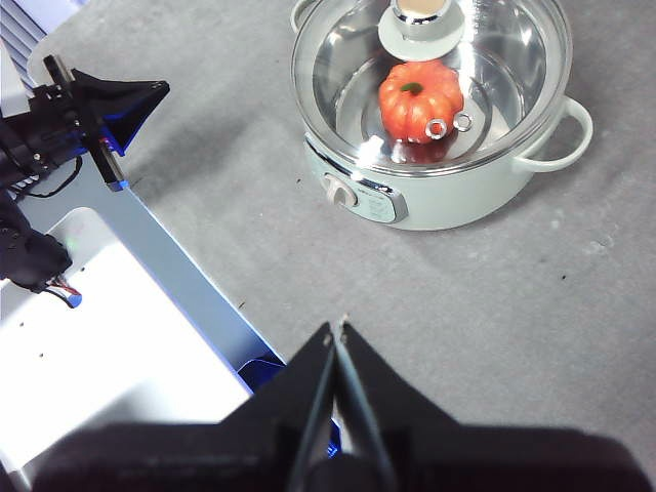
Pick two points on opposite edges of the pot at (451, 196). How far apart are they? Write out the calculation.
Real size ≈ 24.0 cm
Edges: (300, 115), (590, 115)
Size in pixels = 590 − 300 = 290 px
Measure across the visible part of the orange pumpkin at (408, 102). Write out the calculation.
Real size ≈ 7.9 cm
Edges: (378, 105), (462, 99)
Size in pixels = √((462 − 378)² + (105 − 99)²) = 84 px
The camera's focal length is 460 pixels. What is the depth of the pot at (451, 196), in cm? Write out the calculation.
Distance = focal length × real size ÷ size in pixels = 460 × 24.0 ÷ 290 = 38.1 cm
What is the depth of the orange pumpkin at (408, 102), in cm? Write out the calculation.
Distance = focal length × real size ÷ size in pixels = 460 × 7.9 ÷ 84 = 43.3 cm
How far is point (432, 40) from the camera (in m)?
0.369
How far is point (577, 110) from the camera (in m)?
0.379
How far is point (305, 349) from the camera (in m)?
0.110
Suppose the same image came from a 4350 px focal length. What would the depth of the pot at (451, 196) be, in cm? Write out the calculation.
Distance = focal length × real size ÷ size in pixels = 4350 × 24.0 ÷ 290 = 360.0 cm
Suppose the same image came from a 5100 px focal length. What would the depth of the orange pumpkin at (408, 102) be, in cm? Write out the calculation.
Distance = focal length × real size ÷ size in pixels = 5100 × 7.9 ÷ 84 = 479.6 cm
